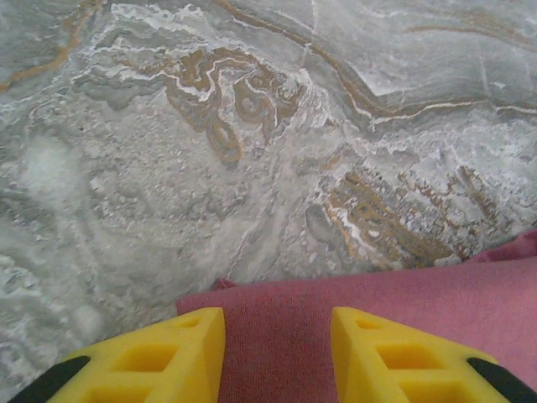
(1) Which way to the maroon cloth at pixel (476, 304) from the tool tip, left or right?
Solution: right
